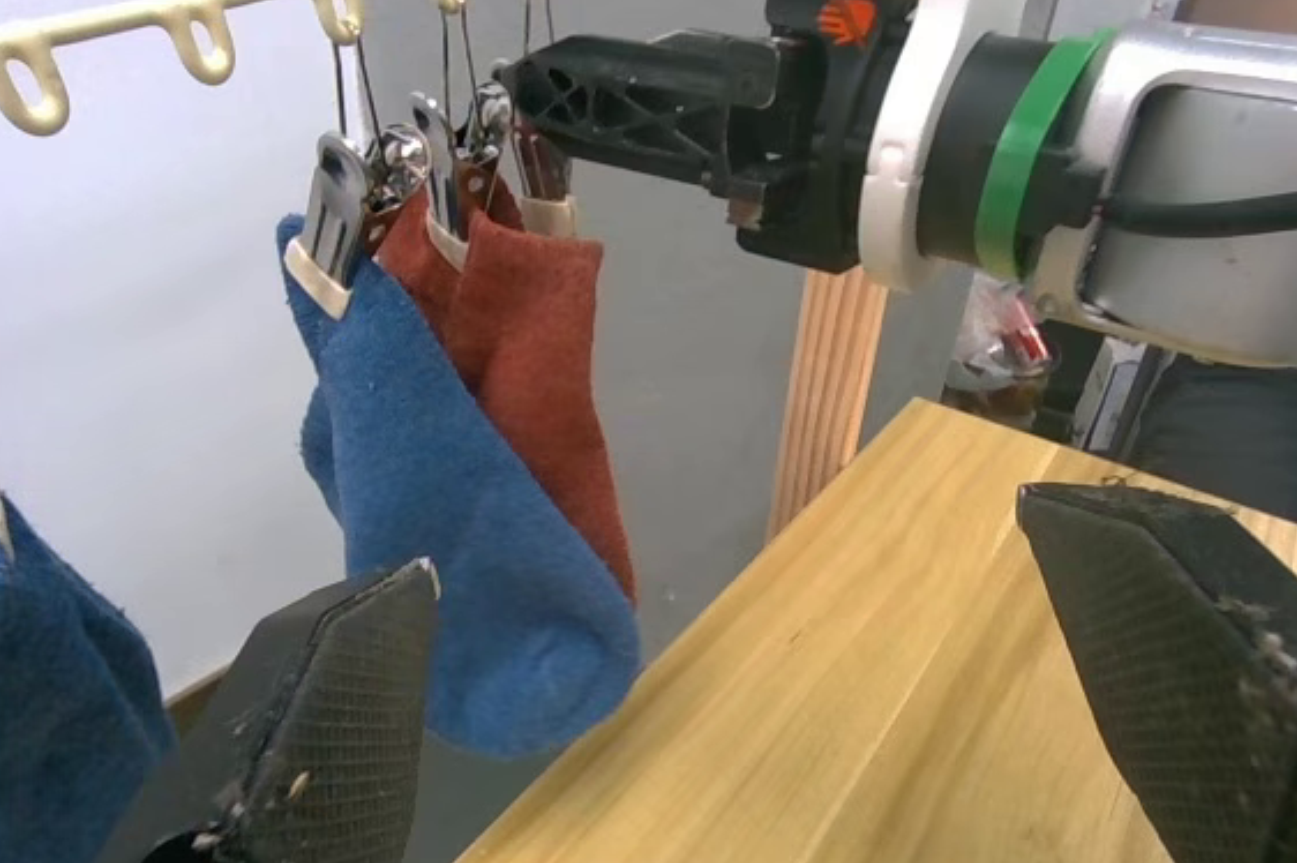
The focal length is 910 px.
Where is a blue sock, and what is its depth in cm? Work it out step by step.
Location: (416, 474)
Edges: (346, 552), (517, 461)
Span in pixels = sqrt((517 - 346)^2 + (552 - 461)^2) = 194 px
Actual span ≈ 5.4 cm
Depth = focal length * actual span / span in pixels = 910 * 5.4 / 194 = 25.3 cm
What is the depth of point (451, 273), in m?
0.226
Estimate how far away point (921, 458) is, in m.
0.483
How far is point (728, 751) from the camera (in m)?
0.346
